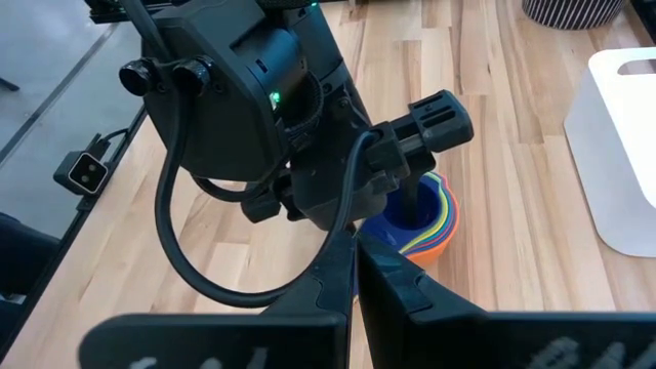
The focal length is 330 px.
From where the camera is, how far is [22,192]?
5.480ft

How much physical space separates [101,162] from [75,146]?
170.1 cm

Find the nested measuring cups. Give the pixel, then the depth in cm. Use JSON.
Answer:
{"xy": [428, 228], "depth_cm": 28.7}

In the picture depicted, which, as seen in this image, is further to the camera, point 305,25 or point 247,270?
point 247,270

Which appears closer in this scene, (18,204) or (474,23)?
(474,23)

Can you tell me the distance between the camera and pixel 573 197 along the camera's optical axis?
1.126ft

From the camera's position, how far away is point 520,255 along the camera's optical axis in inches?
12.62

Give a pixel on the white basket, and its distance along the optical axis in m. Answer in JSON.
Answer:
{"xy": [625, 154], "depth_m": 0.272}

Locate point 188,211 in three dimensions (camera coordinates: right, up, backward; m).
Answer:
(-0.171, -0.030, -0.416)

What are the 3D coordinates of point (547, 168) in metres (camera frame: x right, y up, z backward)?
(0.245, 0.021, -0.365)

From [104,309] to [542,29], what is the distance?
68.4cm

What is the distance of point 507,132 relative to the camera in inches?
15.74

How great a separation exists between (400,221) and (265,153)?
176 mm

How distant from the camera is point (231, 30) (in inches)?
5.40

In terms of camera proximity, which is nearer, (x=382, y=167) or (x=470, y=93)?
(x=382, y=167)

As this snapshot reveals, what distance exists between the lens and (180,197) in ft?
1.412

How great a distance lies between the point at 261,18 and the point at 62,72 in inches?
110.11

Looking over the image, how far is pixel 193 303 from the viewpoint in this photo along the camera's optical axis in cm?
34.9

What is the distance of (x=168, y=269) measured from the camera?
376 millimetres
